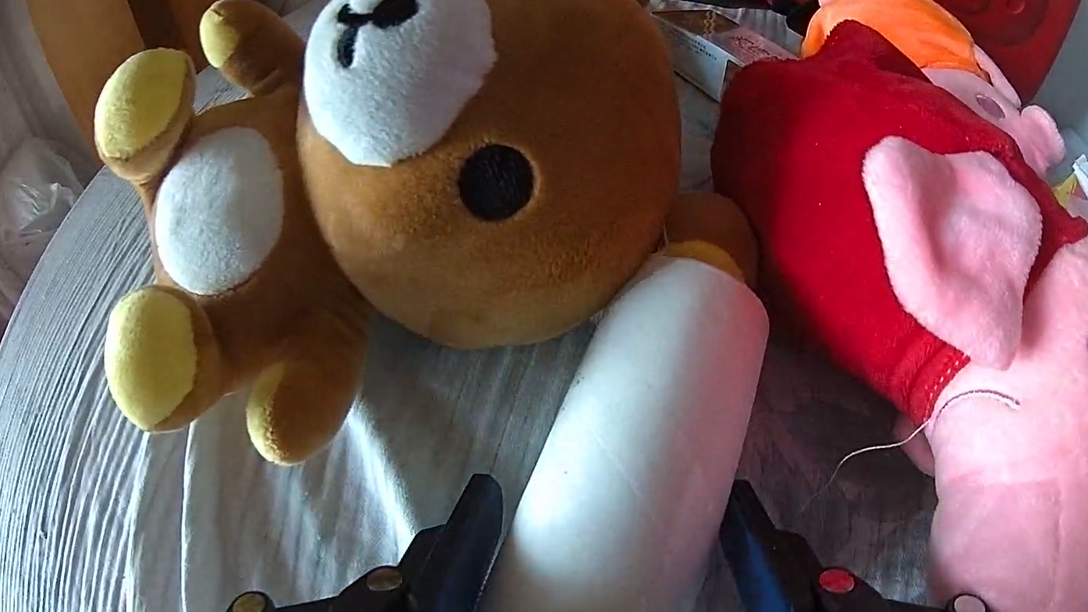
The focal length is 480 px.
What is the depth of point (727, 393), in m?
0.110
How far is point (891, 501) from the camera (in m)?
0.146
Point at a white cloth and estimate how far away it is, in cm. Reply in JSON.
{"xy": [216, 563], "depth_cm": 12.5}
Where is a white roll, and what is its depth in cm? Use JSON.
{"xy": [638, 461], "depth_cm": 9.7}
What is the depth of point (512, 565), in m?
0.091
